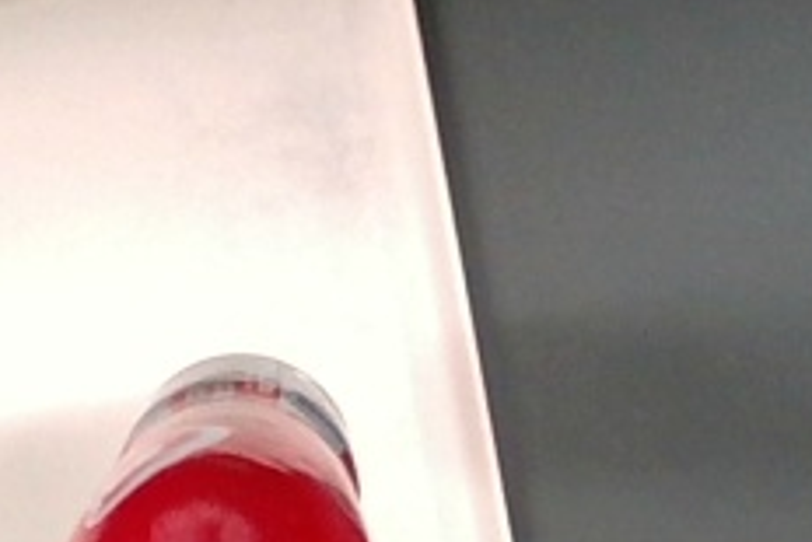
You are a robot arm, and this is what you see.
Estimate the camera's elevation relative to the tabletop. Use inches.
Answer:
17.5 inches
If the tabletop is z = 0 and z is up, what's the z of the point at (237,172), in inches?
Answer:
0.0 inches
